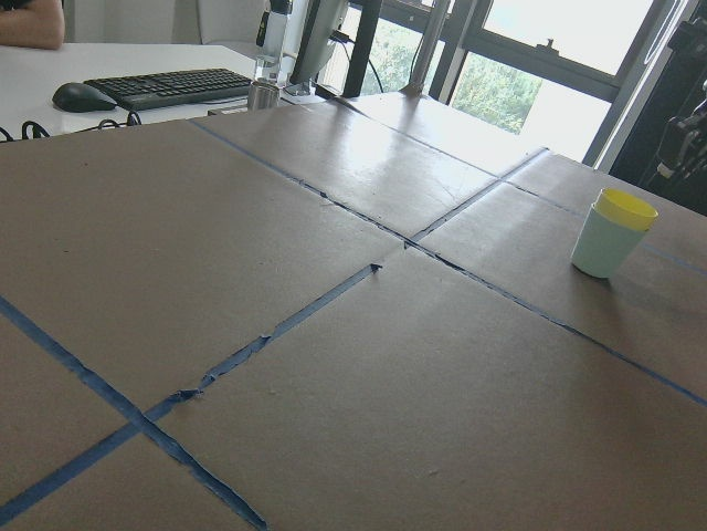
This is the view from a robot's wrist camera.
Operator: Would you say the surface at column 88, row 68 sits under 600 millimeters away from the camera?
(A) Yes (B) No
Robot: (B) No
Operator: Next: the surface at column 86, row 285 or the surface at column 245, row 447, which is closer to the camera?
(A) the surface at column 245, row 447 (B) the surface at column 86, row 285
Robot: (A) the surface at column 245, row 447
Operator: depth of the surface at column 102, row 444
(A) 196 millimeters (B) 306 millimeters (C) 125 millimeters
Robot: (B) 306 millimeters
